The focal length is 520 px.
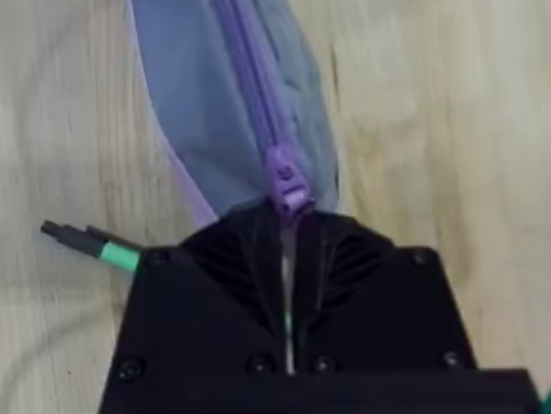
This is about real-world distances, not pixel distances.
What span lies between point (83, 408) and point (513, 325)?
23.9cm

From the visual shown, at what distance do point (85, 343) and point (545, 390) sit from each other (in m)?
0.258

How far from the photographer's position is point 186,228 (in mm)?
287

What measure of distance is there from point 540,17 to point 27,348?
348mm

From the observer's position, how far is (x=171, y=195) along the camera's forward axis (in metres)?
0.286

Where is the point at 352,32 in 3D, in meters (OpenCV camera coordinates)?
(0.045, -0.102, 0.300)

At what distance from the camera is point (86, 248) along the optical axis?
0.273 meters

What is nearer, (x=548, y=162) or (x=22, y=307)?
(x=22, y=307)

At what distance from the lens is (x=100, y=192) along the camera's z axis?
0.928 feet

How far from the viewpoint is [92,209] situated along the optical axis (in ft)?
0.926

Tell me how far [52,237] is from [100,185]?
0.118 ft

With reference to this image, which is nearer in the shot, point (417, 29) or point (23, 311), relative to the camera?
point (23, 311)

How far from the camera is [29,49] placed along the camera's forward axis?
28.3cm

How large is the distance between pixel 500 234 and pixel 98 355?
0.765 feet

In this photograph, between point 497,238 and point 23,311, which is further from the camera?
point 497,238

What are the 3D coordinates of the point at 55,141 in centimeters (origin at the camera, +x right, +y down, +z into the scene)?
(-11.8, -3.6, 28.2)

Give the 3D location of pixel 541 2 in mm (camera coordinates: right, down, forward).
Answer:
(164, -126, 313)

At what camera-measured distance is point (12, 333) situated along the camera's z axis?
27.6cm

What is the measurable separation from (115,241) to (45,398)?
0.087 meters

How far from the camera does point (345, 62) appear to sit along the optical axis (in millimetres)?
299

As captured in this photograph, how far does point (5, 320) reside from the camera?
275 millimetres
